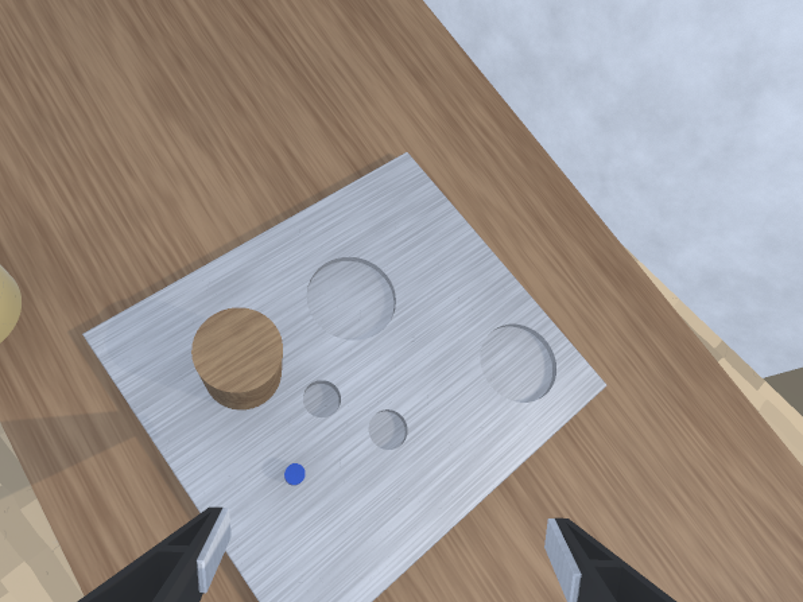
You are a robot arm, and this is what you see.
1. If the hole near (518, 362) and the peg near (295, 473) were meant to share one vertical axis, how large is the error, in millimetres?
134 mm
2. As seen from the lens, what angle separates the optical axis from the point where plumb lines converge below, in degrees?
26 deg
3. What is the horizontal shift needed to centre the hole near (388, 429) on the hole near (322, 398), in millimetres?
37 mm
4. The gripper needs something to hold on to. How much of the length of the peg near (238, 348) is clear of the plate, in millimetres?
40 mm
